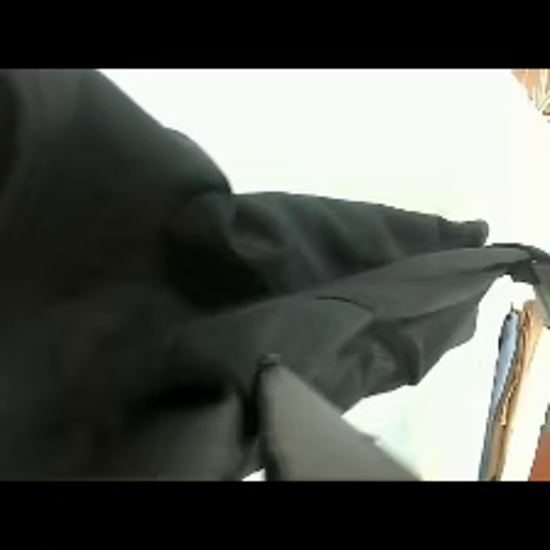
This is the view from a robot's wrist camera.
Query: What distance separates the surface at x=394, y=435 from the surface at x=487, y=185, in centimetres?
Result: about 30.6 centimetres
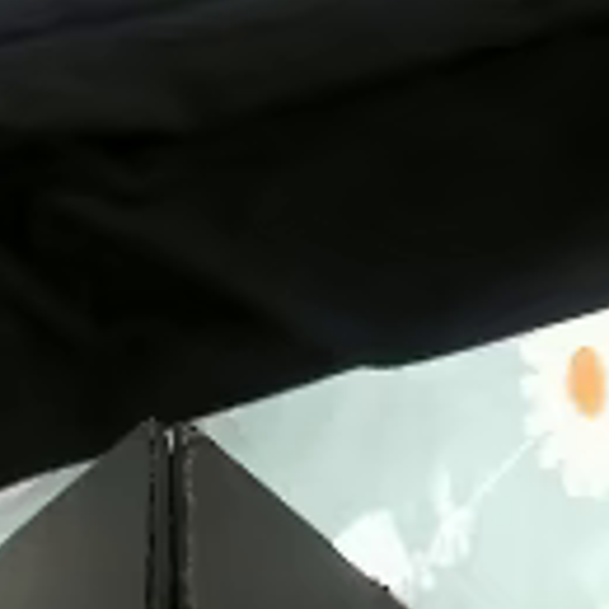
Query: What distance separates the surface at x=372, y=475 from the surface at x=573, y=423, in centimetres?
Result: about 16.1 centimetres
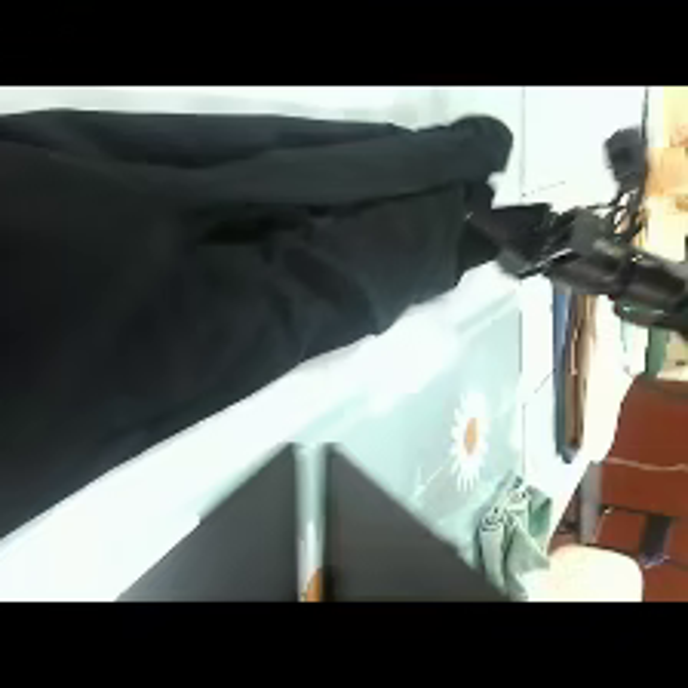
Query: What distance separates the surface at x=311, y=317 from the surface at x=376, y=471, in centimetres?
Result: about 17.8 centimetres
